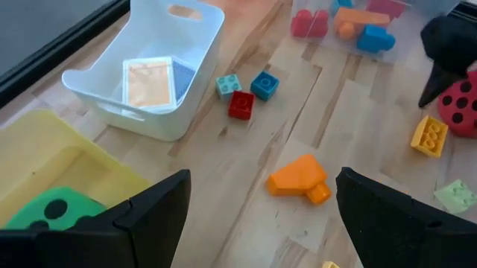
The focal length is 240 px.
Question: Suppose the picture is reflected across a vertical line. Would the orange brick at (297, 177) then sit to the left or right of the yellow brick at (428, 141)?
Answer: Right

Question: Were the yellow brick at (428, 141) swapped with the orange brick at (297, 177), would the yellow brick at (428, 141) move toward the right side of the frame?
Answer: No

